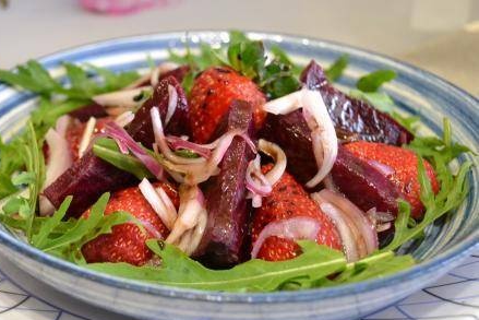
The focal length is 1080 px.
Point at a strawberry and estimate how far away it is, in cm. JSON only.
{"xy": [129, 232], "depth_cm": 36.5}
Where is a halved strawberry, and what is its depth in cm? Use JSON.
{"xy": [398, 168], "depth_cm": 40.6}
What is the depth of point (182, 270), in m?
0.343
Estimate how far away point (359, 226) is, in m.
0.379
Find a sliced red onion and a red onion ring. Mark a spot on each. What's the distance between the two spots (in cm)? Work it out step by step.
Sliced red onion: at (191, 165), depth ≈ 38.2 cm
Red onion ring: at (287, 232), depth ≈ 36.1 cm
Gap in the image plane ≈ 3.9 cm
Depth gap = 38.2 - 36.1 = 2.1 cm
Straight-line distance = sqrt(gap in the image plane^2 + depth gap^2) = sqrt(3.9^2 + 2.1^2) = 4.4 cm
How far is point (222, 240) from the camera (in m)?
0.352
